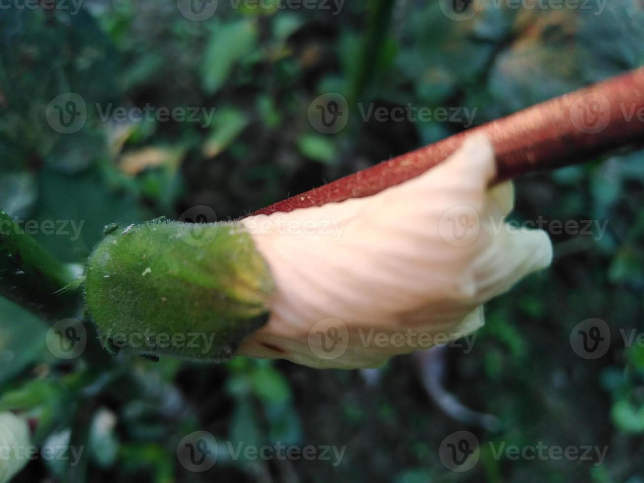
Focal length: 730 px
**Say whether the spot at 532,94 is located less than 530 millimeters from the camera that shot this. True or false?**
true

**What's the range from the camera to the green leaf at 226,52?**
roughly 266 millimeters

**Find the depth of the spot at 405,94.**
roughly 271 millimeters

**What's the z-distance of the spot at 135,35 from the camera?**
roughly 302 millimeters

